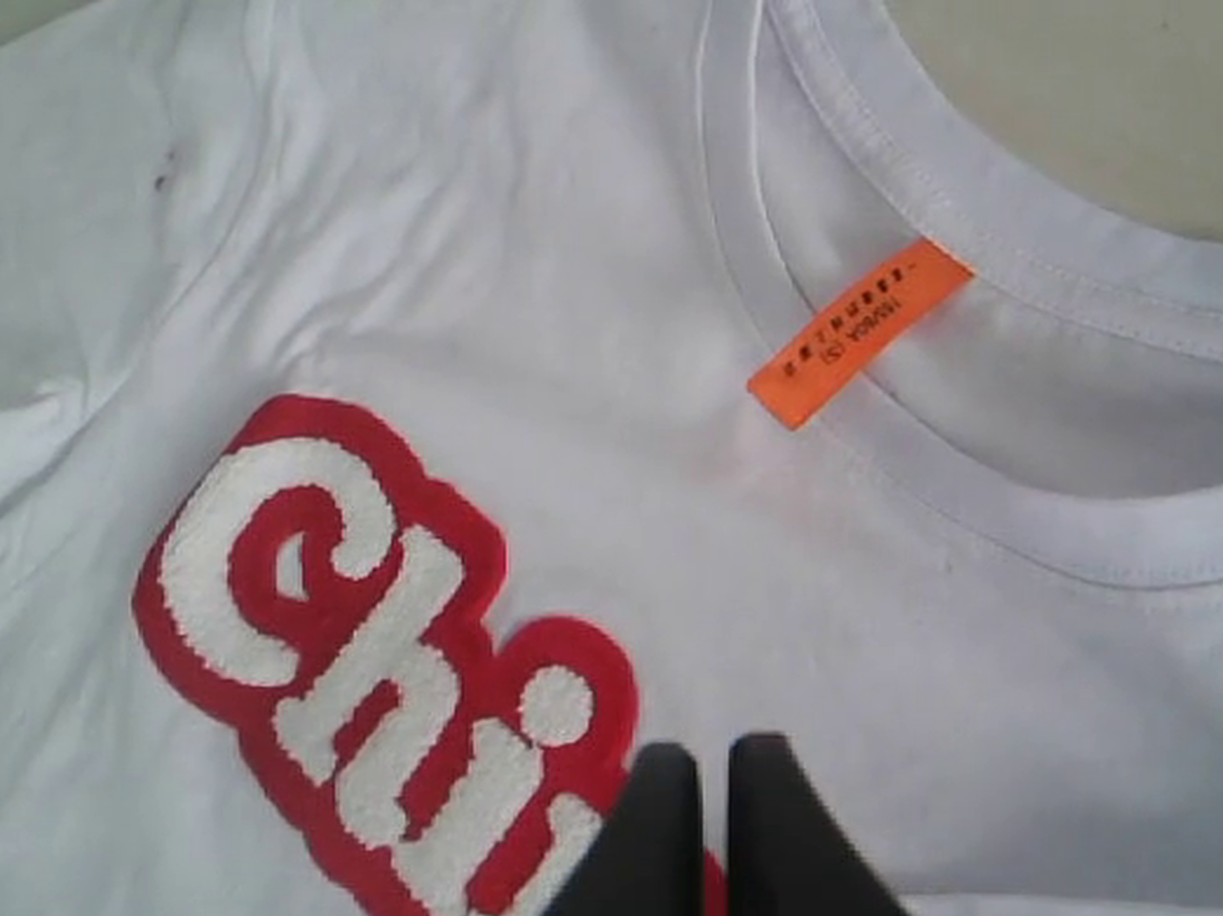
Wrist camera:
### I want to know how far the white T-shirt is from the camera.
29.0 centimetres.

### At what distance from the camera does the tag appear?
24.1 centimetres.

### How wide does the tag measure?
1.5 centimetres.

